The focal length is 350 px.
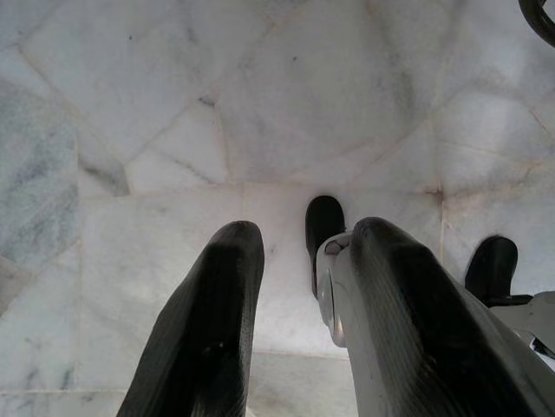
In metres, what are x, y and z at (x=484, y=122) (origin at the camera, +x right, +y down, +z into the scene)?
(0.368, -0.154, 0.635)

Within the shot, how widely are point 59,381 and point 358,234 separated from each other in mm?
817

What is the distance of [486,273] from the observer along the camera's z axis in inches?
24.21

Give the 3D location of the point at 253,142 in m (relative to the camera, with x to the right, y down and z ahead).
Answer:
(-0.049, -0.120, 0.650)

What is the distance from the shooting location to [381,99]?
2.093 ft

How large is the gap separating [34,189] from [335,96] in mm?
599

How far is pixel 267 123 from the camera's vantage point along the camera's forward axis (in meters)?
0.65

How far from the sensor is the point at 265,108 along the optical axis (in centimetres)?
64.7

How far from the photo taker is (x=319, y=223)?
2.049ft

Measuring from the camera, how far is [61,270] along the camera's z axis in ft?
2.23

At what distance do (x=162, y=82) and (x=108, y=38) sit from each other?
132 millimetres

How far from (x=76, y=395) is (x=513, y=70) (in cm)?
102.3

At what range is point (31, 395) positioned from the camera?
69.1 cm

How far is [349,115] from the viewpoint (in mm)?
640

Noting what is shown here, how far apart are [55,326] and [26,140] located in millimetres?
363

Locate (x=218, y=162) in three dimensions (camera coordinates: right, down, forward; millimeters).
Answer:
(-115, -84, 655)

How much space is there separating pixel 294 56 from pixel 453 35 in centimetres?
28.9

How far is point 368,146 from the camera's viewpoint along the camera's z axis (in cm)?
64.0
